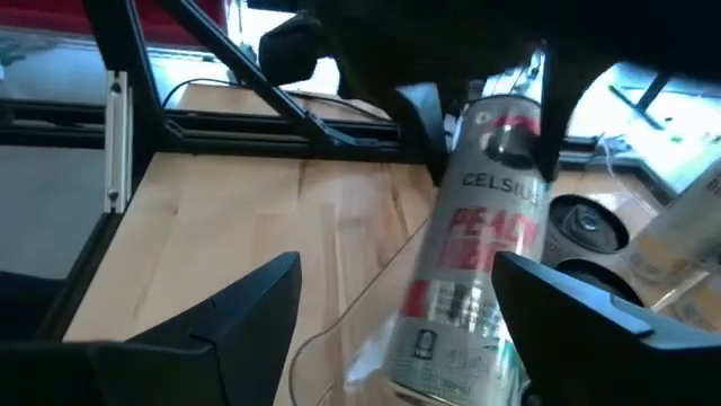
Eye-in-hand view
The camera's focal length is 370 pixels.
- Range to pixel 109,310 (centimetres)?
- approximately 31.6 centimetres
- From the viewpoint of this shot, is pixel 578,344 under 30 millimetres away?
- no
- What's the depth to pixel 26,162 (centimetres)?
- approximately 42.7 centimetres
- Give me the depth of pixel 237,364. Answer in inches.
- approximately 2.6 inches
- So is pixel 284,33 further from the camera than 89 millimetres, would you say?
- yes
